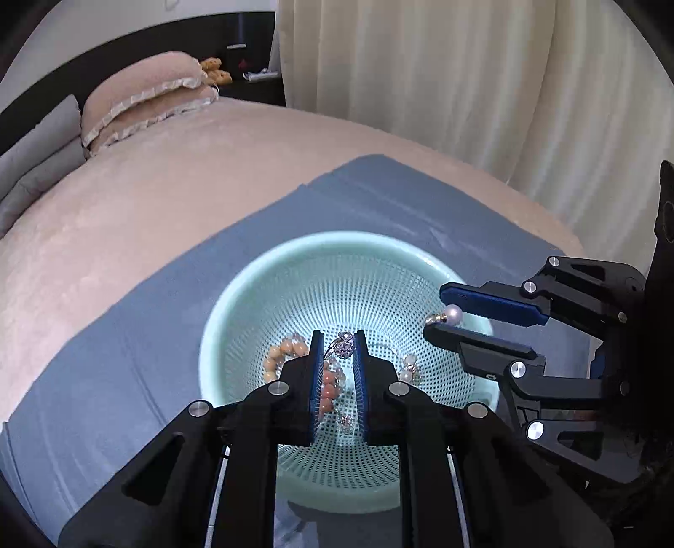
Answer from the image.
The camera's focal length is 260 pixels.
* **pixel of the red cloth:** no red cloth in this image
* **distance the spot at pixel 168,137 to the spot at pixel 244,146 (m):** 0.357
* **mint basket (x, y):** 236,295
